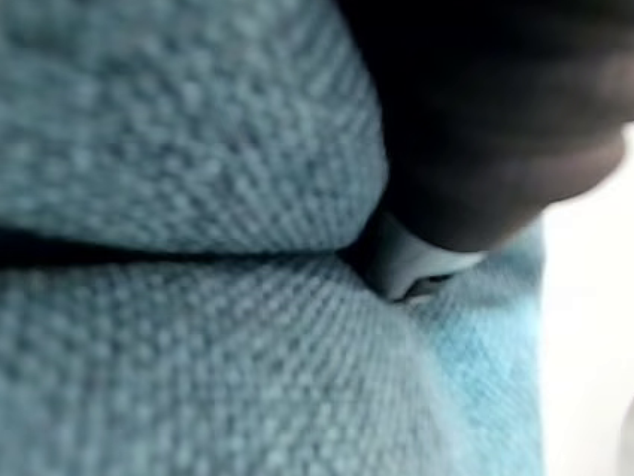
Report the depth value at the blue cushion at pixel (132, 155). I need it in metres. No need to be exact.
0.05 metres
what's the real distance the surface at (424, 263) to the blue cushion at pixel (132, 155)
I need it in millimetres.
51 millimetres
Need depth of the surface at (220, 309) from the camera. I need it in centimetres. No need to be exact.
7 centimetres
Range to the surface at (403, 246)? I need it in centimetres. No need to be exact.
8 centimetres
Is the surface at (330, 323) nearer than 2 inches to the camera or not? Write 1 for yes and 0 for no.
0
